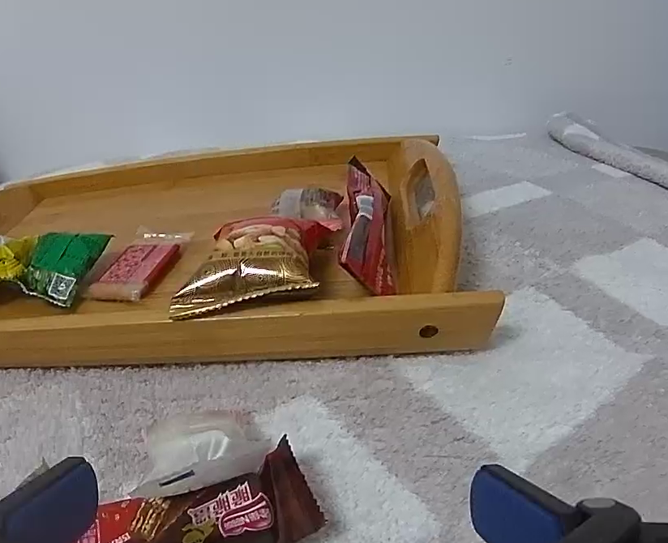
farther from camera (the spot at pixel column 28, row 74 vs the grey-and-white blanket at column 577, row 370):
the spot at pixel column 28, row 74
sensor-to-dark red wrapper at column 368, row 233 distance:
29.2 centimetres
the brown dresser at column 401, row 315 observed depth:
not found
